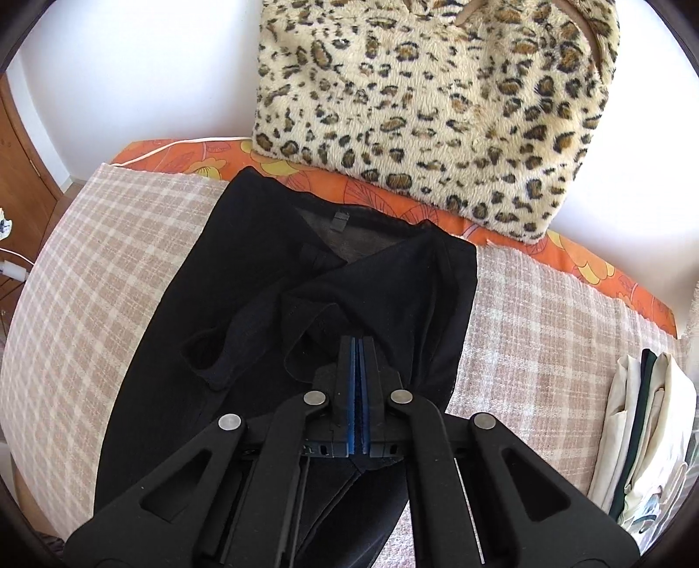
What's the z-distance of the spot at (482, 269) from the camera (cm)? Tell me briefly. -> Maybe 22.7 centimeters.
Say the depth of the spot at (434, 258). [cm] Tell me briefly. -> Roughly 21.5 centimeters.
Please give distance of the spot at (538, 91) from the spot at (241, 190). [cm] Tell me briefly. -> That's roughly 29.1 centimeters.
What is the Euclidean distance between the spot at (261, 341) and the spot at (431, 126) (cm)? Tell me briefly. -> About 23.3 centimeters, straight-line.
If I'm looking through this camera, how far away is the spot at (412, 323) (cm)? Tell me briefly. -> Close to 19.2 centimeters.
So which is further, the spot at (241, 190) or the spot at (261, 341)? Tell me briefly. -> Probably the spot at (241, 190).
